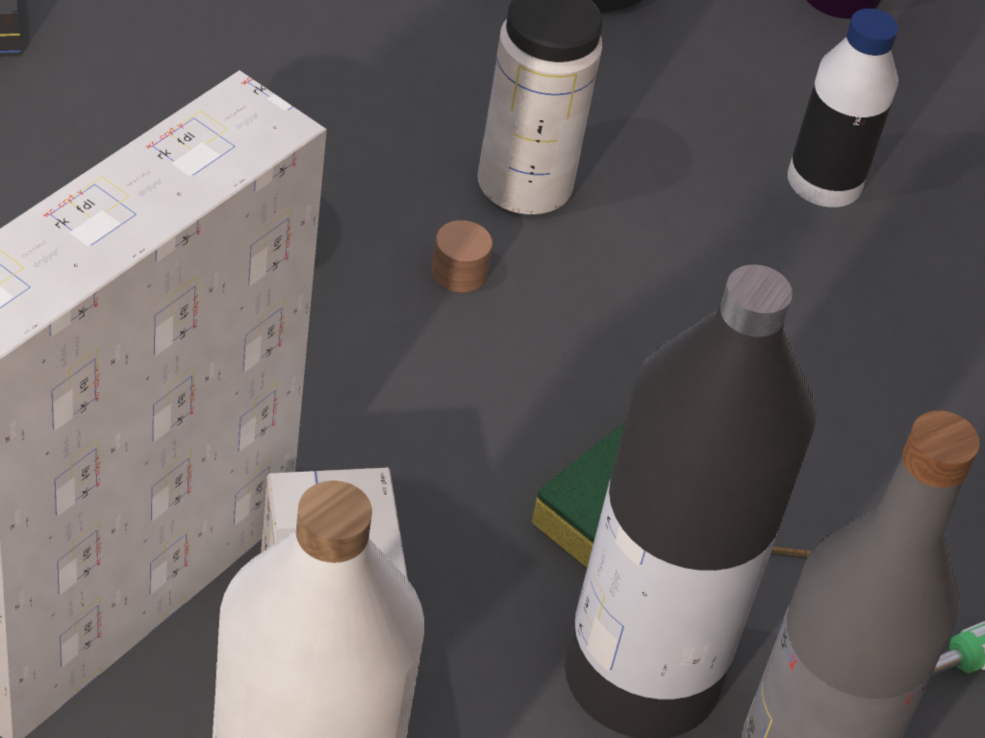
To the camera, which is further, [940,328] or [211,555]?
[940,328]

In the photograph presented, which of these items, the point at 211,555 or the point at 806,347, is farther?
the point at 806,347

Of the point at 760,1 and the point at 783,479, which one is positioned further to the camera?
the point at 760,1

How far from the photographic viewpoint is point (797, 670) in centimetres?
112.0

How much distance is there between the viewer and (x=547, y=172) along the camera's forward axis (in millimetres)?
1471

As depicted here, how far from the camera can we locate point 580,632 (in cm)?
123.5

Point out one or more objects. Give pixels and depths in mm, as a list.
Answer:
- jar (540, 103): 1425 mm
- bottle (846, 112): 1482 mm

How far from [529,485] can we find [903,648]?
333mm

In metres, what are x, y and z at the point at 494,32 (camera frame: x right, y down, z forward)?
(0.002, -0.235, 1.620)

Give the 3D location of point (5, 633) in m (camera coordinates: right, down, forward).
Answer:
(-0.236, 0.128, 1.125)

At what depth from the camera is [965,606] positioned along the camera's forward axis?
4.390ft

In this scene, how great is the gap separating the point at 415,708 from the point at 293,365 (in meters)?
0.198

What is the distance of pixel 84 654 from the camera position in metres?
1.208

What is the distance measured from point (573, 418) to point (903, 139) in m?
0.362

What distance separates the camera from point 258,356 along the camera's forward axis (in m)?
1.174

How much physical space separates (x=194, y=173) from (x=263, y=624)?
0.737 ft

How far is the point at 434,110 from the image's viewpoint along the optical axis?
1.559m

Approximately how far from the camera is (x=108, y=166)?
1062mm
